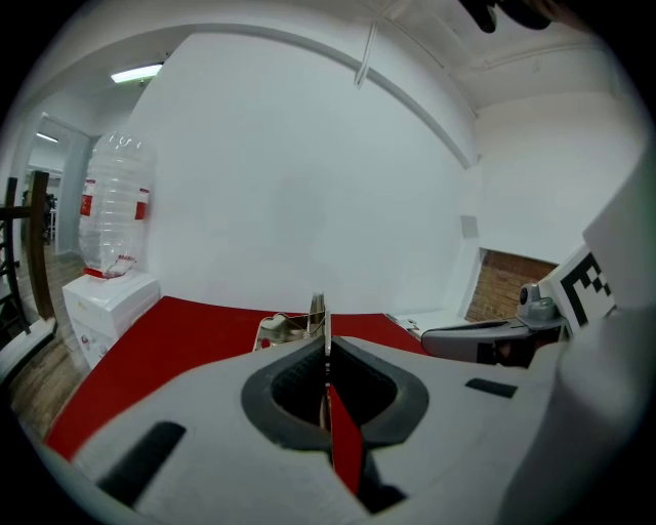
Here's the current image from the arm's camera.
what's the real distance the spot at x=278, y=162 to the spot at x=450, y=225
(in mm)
1302

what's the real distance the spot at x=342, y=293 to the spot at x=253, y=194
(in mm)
613

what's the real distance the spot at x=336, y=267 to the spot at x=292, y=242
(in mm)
240

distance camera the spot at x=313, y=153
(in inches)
23

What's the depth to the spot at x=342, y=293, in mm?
784

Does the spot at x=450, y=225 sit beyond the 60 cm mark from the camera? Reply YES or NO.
YES

